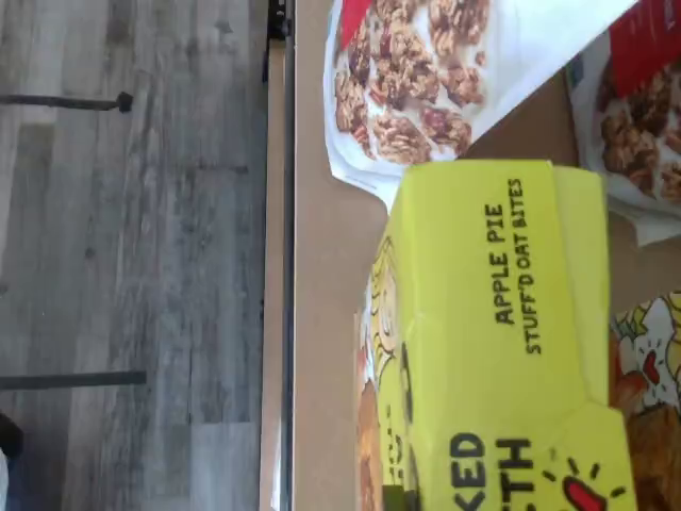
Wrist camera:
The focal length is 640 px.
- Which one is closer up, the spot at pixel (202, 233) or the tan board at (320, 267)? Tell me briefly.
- The tan board at (320, 267).
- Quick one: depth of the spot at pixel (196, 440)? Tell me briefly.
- Estimated at 37.2 inches.
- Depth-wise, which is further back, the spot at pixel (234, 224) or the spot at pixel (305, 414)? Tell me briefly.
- The spot at pixel (234, 224) lies farther out.
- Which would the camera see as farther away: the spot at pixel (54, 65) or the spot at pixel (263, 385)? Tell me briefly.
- The more distant is the spot at pixel (54, 65).
